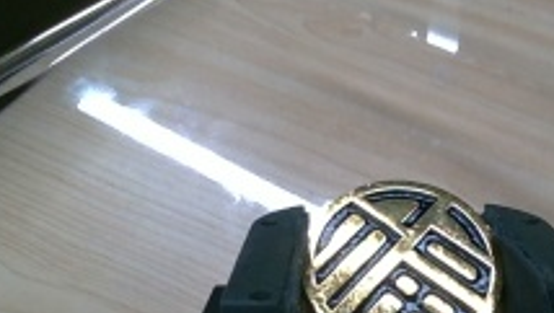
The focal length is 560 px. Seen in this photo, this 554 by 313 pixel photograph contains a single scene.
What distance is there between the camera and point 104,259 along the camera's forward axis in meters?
0.197

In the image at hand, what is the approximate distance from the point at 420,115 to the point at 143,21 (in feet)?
0.455

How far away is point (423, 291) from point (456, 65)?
0.592ft

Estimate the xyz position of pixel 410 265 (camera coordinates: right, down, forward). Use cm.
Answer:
(2.1, 1.7, 8.6)

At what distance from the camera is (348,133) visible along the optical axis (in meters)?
0.224

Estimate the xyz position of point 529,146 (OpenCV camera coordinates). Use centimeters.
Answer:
(9.9, -0.4, 21.2)

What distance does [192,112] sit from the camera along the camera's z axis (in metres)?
0.239

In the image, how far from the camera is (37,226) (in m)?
0.208

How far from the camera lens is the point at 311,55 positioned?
25.6 cm

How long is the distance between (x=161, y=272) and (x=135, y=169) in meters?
0.048

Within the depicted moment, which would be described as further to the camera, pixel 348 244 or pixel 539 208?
pixel 539 208

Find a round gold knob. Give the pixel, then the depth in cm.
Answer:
(402, 272), 8.6 cm

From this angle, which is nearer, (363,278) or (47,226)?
(363,278)

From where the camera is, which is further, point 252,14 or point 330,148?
point 252,14

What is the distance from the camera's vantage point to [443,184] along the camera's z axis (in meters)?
0.204

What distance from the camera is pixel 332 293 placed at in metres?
0.086

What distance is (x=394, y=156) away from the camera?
0.703ft
